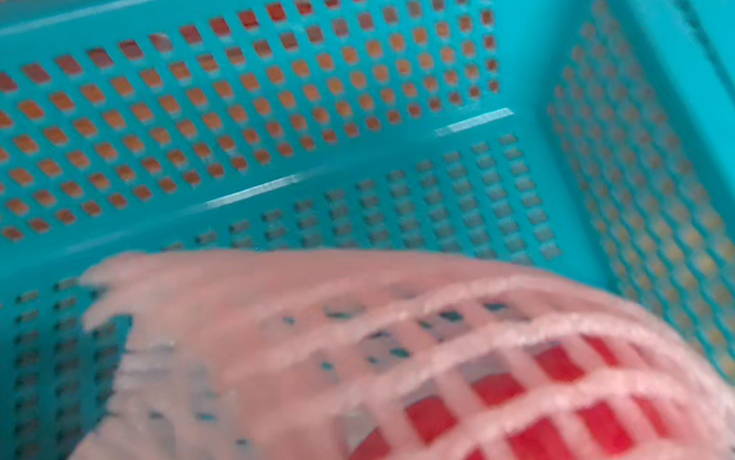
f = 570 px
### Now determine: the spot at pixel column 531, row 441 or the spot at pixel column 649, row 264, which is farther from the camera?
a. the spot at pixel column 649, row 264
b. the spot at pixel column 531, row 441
a.

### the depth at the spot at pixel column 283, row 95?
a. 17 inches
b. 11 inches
b.

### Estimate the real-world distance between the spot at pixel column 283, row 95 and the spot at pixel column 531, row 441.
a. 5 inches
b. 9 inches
b.

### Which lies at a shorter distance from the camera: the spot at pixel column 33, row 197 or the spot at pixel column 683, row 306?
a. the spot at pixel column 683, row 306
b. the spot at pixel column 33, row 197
a.

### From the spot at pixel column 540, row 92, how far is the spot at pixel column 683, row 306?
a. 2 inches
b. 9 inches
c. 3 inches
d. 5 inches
d.

